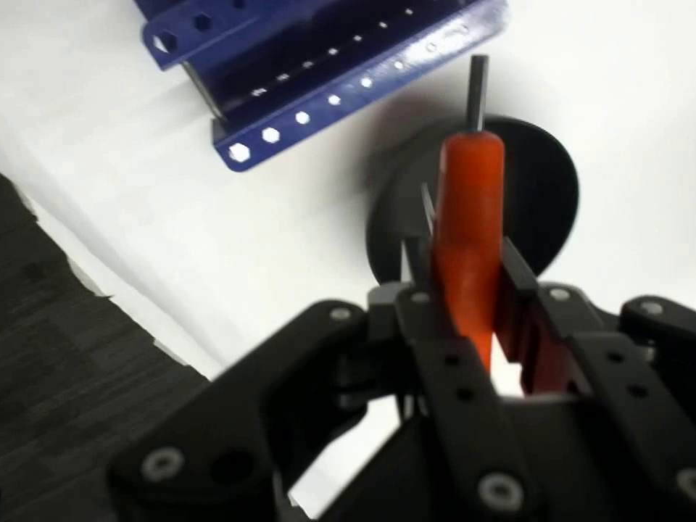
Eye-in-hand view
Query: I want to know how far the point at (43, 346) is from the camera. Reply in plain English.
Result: Approximately 147.8 cm.
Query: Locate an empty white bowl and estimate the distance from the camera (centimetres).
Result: I'd need a view that shows the empty white bowl, and this one doesn't.
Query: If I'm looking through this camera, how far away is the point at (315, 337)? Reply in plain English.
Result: The camera is 11.0 cm from the point at (315, 337).
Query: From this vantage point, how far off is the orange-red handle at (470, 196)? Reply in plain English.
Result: That's 14.5 cm.
